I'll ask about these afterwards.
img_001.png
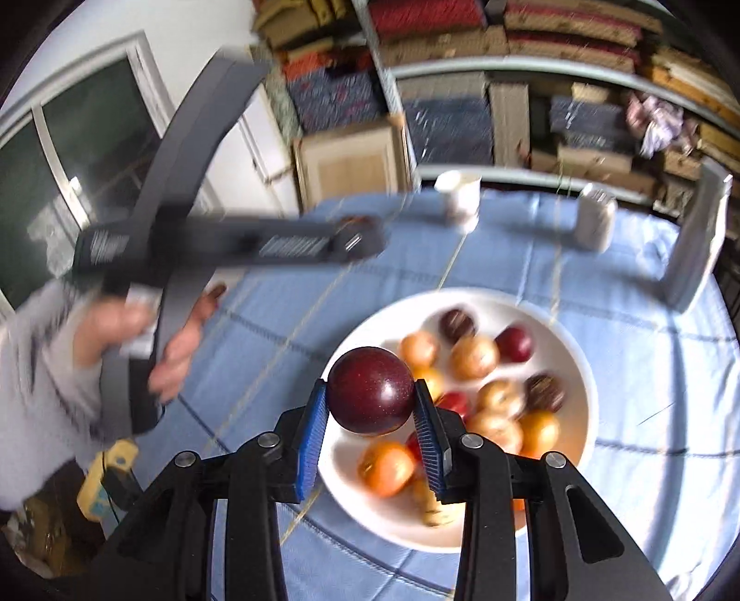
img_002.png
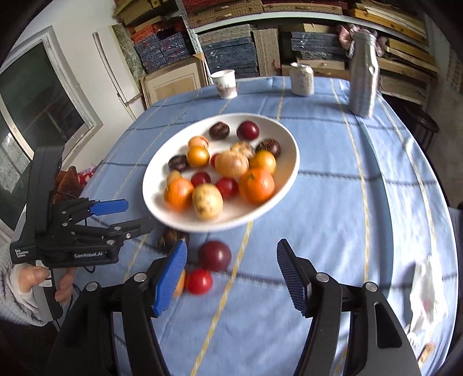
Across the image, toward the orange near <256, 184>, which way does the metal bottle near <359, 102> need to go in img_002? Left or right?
Left.

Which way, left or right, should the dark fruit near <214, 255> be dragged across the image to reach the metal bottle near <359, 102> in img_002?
Right.

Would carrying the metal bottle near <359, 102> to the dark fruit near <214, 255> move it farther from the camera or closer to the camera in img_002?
Closer.

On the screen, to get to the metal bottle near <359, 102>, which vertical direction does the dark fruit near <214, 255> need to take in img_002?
Up.

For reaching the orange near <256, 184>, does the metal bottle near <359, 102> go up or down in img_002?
Down.

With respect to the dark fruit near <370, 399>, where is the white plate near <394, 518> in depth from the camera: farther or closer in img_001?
Farther.

